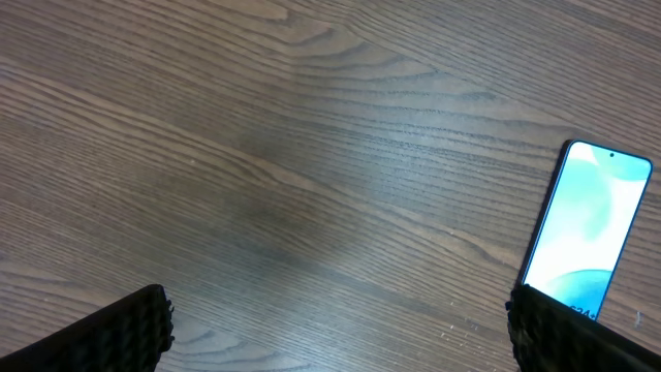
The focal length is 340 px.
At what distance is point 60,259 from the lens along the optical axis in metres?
0.29

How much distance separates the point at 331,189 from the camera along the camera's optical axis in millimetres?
290

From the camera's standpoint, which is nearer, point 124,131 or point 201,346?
point 124,131

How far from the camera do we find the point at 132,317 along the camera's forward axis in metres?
0.08

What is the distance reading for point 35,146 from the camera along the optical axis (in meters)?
0.28

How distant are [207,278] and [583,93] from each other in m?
0.36

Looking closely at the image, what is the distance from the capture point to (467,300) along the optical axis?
0.30 m

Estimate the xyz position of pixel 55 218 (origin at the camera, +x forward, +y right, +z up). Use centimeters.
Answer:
(29.1, -24.2, -2.8)

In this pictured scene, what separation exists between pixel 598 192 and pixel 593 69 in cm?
10.5

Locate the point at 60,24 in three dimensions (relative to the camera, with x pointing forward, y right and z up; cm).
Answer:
(27.3, -22.3, 13.3)

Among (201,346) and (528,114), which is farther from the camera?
(201,346)

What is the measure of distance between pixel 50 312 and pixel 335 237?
26.7 centimetres

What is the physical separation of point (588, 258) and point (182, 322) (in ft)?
1.20

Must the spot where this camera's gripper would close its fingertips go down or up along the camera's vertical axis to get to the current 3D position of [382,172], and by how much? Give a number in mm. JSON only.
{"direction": "up", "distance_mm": 46}

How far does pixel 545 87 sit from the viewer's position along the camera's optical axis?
0.28 meters

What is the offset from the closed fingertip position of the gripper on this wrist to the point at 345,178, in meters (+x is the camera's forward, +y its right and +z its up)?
(0.194, 0.013, 0.041)

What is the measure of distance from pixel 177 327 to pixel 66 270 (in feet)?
0.36

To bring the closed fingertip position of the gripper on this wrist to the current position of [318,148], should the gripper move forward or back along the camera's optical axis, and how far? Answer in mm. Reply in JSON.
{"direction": "forward", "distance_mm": 191}

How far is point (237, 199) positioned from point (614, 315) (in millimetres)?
358

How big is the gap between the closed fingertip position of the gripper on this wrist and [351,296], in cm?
21.7

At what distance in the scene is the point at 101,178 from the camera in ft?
0.94

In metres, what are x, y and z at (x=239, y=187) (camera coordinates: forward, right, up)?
(0.289, -0.079, -0.001)

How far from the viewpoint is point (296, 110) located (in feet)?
0.93

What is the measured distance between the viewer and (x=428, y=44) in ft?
0.91
